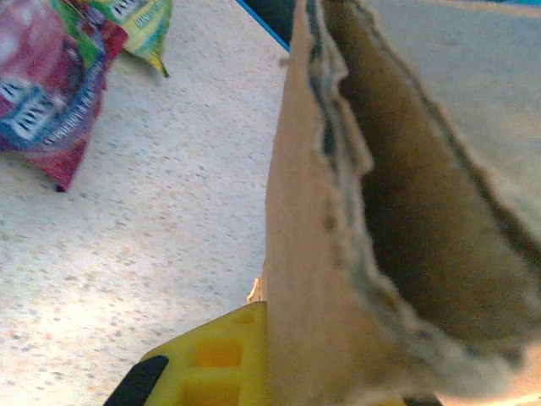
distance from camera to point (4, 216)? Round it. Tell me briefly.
Around 0.17 m.
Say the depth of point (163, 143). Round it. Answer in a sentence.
It's roughly 0.27 m from the lens.
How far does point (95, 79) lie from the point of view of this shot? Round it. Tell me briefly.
0.20 m or so.
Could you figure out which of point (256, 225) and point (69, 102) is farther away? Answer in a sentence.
Point (256, 225) is farther.
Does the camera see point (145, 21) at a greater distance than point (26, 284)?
Yes.
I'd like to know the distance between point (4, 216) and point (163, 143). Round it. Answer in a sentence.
It's about 0.12 m.
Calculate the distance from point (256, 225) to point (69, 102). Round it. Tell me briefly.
0.20 m or so.
